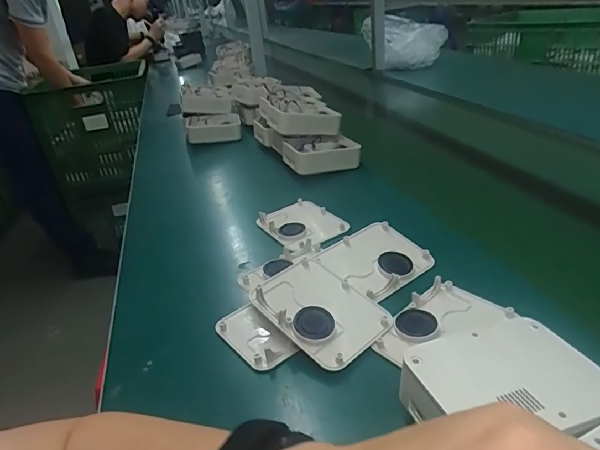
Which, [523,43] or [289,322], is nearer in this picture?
[289,322]

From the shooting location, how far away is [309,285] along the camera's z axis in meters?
0.477

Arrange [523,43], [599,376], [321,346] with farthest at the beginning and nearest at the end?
[523,43] > [321,346] > [599,376]

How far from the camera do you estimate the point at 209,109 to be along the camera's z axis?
1.087 metres

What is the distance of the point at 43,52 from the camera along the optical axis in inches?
65.78

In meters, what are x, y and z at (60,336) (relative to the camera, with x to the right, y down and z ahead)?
(-0.948, 0.444, 1.746)

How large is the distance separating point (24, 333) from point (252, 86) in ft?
4.462

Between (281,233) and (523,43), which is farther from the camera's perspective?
(523,43)

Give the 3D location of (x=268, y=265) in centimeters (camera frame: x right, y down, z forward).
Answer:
(-3.7, 4.8, 52.3)

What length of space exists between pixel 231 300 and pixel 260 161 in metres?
0.519

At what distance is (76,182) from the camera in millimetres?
1910

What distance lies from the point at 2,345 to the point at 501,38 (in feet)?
8.041

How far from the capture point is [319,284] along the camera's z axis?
18.79 inches

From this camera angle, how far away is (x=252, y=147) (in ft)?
3.439

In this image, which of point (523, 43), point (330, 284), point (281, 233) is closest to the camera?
point (330, 284)

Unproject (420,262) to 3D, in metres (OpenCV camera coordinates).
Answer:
(0.142, 0.045, 0.523)

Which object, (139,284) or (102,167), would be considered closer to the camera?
(139,284)

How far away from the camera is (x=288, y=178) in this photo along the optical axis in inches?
34.01

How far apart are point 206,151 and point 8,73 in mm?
1098

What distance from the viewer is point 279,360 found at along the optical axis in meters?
0.423

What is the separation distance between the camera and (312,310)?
43.9cm

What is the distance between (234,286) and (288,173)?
0.398m

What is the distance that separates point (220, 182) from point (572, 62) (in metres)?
1.714
